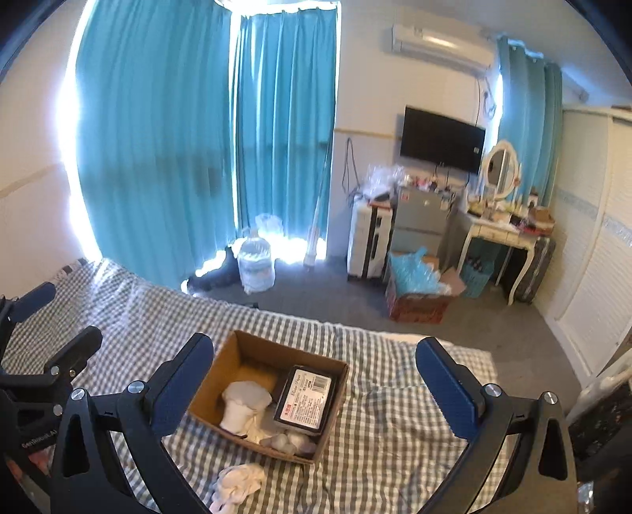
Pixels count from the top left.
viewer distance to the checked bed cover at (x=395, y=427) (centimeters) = 35.5
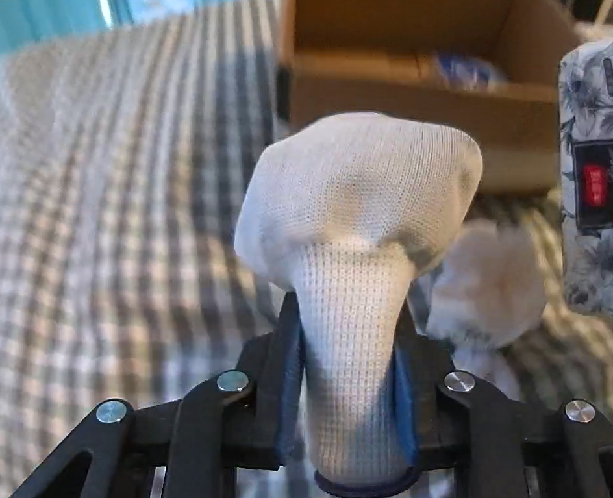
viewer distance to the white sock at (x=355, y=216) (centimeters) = 9.0
